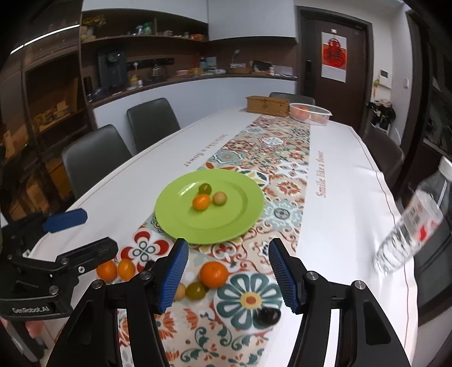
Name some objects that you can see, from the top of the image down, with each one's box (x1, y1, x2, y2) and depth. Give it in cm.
dark gray chair: [269, 92, 315, 105], 108.2 cm
brown wooden box: [246, 96, 290, 117], 92.3 cm
dark gray chair: [127, 98, 180, 152], 102.7 cm
clear plastic bowl: [289, 103, 332, 126], 80.1 cm
dark gray chair: [62, 124, 132, 198], 66.8 cm
green plate: [155, 169, 264, 244], 33.3 cm
dark green fruit: [198, 183, 212, 195], 36.6 cm
light brown round fruit: [212, 191, 227, 206], 33.9 cm
orange fruit: [192, 194, 210, 211], 32.7 cm
orange fruit: [199, 261, 229, 288], 21.0 cm
dark green fruit: [185, 282, 207, 300], 20.1 cm
light brown round fruit: [174, 283, 186, 301], 20.0 cm

